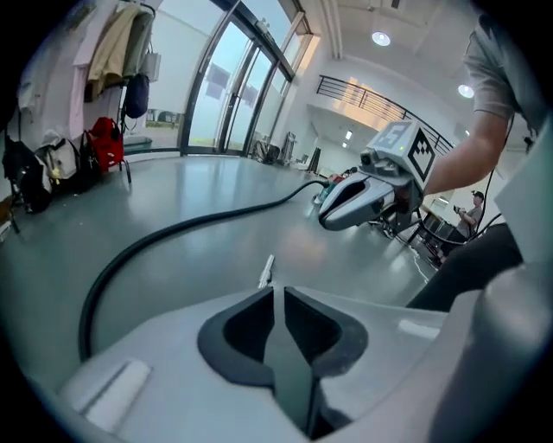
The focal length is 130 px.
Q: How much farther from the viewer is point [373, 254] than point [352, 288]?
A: approximately 1.3 feet
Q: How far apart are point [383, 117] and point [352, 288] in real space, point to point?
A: approximately 16.4 feet
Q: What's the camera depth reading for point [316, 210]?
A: approximately 4.7 feet
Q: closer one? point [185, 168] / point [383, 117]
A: point [185, 168]
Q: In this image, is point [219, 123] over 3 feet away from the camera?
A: yep
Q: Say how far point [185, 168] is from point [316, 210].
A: approximately 5.1 feet
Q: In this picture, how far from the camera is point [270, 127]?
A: approximately 10.2 feet
